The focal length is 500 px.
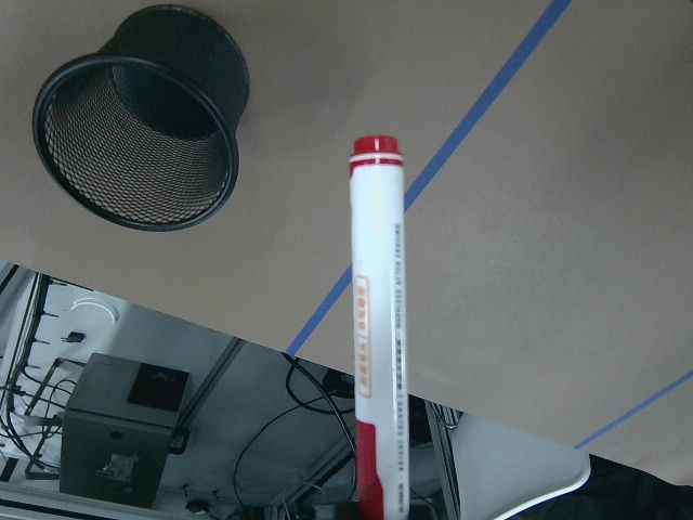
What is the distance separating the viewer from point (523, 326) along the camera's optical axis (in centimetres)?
48.0

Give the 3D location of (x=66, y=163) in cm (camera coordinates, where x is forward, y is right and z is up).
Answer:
(24.6, -13.7, 4.9)

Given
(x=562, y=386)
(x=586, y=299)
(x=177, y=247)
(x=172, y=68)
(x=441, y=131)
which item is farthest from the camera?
(x=562, y=386)

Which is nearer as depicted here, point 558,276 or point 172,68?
point 172,68

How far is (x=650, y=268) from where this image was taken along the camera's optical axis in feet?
1.443

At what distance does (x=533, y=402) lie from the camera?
56.4cm

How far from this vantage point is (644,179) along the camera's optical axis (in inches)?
14.98

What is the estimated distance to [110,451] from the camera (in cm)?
149.6

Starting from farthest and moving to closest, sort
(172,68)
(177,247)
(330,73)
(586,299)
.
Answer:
(586,299) > (177,247) > (330,73) > (172,68)

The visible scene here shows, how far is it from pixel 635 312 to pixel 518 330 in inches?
4.35

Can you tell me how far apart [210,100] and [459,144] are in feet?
0.632

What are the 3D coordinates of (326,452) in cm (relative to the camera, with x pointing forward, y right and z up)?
(204.5, -8.2, -77.3)

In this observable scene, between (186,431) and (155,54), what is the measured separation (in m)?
1.688

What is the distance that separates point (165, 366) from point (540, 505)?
118.7 centimetres

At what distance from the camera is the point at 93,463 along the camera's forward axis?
1533 millimetres

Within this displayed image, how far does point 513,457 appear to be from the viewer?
1020 mm

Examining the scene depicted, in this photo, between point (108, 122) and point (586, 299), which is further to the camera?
point (586, 299)

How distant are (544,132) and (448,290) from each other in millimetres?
157

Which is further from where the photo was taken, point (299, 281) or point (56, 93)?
point (299, 281)

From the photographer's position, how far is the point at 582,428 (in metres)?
0.607

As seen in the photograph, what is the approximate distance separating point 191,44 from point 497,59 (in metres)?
0.186

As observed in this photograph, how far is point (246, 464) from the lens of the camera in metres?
2.079

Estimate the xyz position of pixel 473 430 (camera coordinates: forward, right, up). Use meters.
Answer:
(1.201, 0.304, -0.403)
